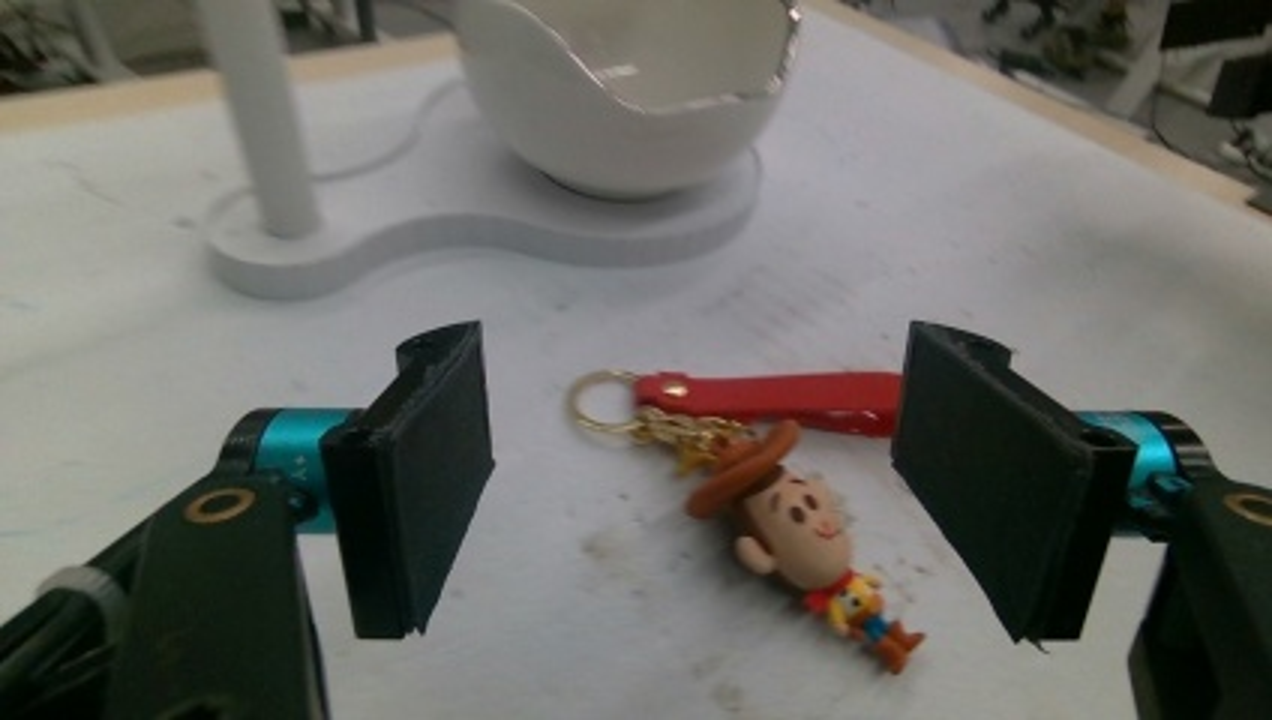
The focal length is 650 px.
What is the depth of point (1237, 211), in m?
0.409
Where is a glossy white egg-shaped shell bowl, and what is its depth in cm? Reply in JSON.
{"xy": [601, 109], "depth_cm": 22.3}
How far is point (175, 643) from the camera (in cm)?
5.0
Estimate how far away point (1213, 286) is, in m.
0.339
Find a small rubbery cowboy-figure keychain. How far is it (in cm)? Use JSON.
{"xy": [778, 505], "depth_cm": 17.6}
